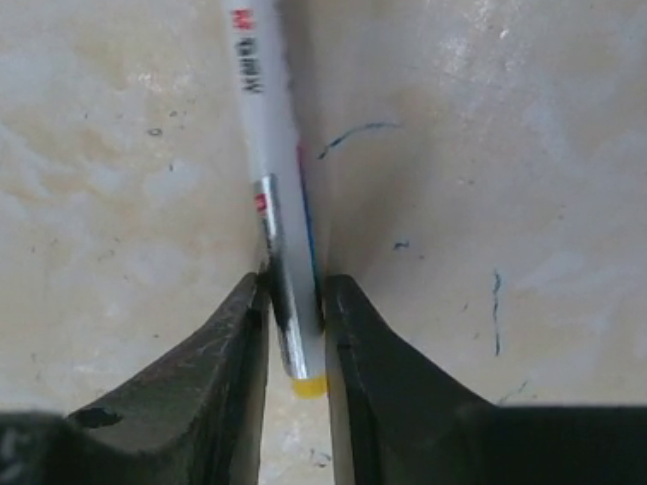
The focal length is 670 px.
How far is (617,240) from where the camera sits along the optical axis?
0.144 meters

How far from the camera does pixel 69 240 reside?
14.7cm

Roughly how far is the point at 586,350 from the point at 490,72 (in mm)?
75

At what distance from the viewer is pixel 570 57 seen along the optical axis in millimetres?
122

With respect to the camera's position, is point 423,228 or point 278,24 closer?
point 278,24

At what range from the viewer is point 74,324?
6.30 inches

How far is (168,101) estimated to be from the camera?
12.8 centimetres

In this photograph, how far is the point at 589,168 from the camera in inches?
5.30

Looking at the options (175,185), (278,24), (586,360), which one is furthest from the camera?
(586,360)

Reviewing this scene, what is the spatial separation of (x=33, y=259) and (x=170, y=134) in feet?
0.152

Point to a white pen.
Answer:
(257, 60)

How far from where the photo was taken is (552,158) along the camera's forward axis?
0.133 m

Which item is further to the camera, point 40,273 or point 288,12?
point 40,273

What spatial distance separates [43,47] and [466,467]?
11.5cm

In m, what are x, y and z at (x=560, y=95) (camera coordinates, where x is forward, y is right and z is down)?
(0.126, 0.045, -0.028)

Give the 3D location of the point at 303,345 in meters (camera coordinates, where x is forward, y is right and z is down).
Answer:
(0.150, -0.004, 0.022)

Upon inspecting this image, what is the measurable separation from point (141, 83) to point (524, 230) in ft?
0.276

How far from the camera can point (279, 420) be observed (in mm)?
176
